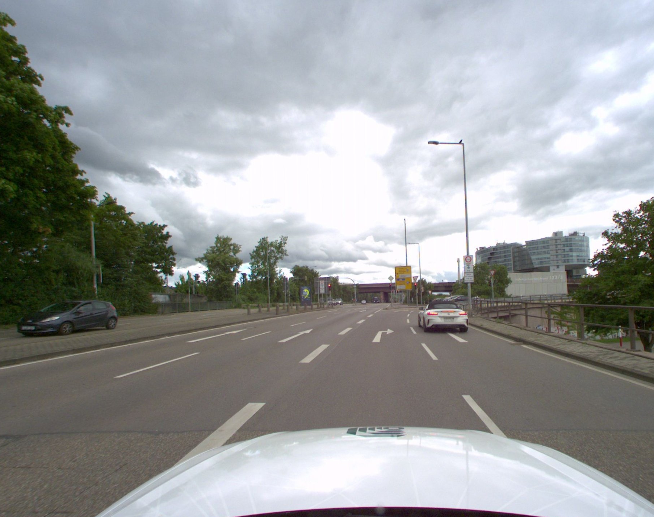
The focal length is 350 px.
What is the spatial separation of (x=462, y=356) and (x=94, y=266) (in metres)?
26.2

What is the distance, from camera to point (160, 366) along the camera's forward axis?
8.26 metres

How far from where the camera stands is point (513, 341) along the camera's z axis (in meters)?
11.0

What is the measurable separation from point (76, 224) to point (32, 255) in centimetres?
855

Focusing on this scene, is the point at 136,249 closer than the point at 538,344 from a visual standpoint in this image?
No

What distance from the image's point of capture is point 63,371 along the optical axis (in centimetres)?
794

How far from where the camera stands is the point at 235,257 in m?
53.9

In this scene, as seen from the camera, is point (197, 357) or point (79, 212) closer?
point (197, 357)

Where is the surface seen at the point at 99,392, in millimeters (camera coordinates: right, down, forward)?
(-3772, 2239, 6234)

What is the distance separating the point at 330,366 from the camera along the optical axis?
7.66m

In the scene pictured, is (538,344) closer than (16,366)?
No

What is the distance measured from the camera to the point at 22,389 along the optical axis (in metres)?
6.48

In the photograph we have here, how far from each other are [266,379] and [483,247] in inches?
728

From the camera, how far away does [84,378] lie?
7270mm

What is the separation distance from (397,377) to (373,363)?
146cm

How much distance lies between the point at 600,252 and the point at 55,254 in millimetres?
39658

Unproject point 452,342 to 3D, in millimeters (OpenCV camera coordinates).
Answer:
(4100, 2702, 10791)

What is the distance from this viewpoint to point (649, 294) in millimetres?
22649

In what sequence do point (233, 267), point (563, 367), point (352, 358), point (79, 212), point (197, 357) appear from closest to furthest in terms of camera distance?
1. point (563, 367)
2. point (352, 358)
3. point (197, 357)
4. point (79, 212)
5. point (233, 267)

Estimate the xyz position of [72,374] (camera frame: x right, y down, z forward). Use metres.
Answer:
(-5.17, 2.40, 7.77)

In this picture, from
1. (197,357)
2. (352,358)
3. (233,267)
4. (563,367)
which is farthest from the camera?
(233,267)

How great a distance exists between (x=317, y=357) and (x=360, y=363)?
139 centimetres

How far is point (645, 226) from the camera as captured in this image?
22011mm
